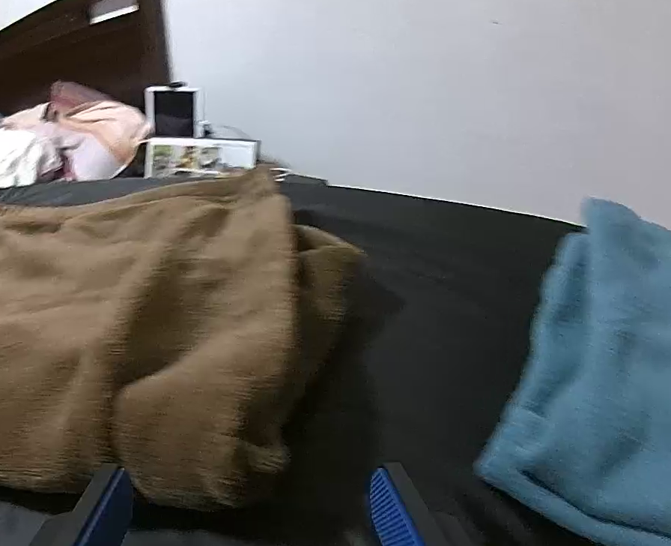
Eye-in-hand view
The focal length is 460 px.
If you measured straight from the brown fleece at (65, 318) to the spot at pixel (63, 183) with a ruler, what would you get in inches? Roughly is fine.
17
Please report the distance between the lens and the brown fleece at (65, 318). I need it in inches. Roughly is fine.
8
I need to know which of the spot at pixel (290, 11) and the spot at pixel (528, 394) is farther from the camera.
spot at pixel (290, 11)
